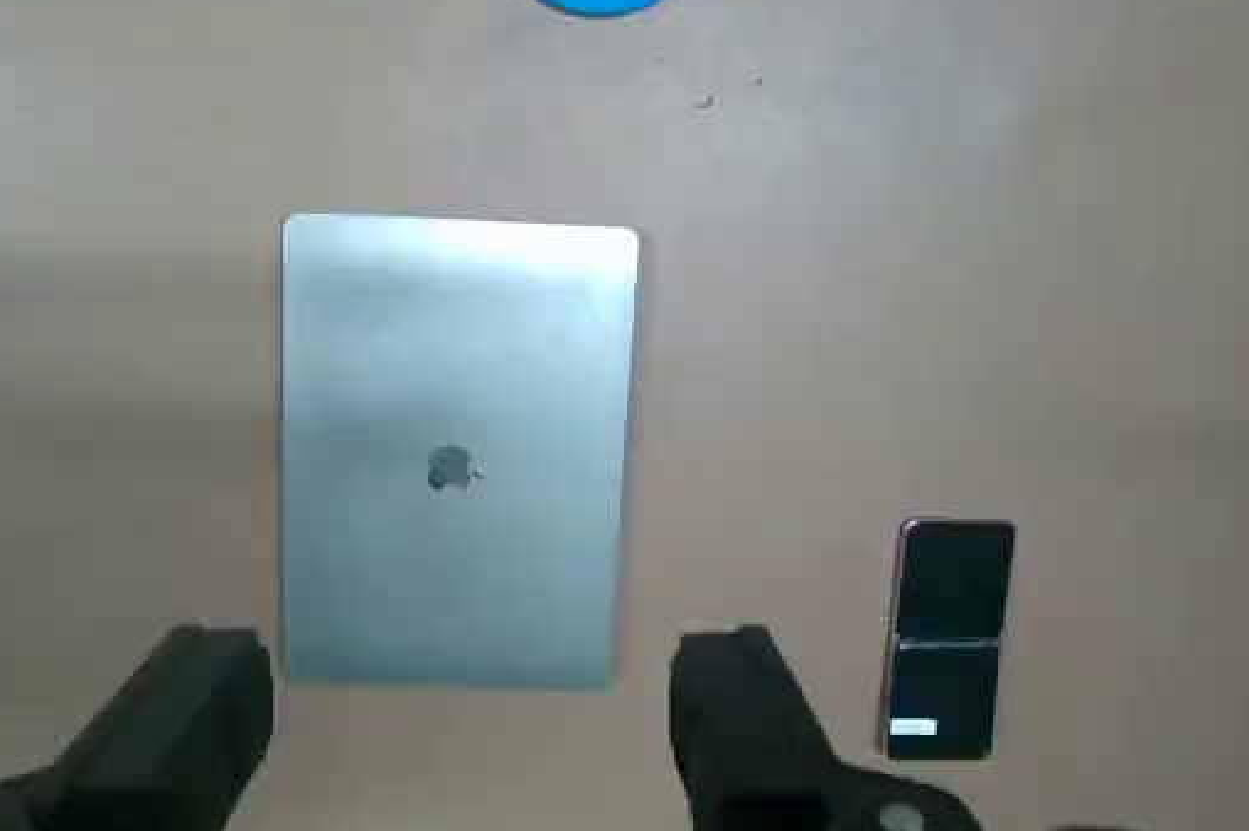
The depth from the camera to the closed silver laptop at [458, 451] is 597 mm.
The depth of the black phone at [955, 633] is 625 mm.
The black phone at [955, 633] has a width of 75 mm.
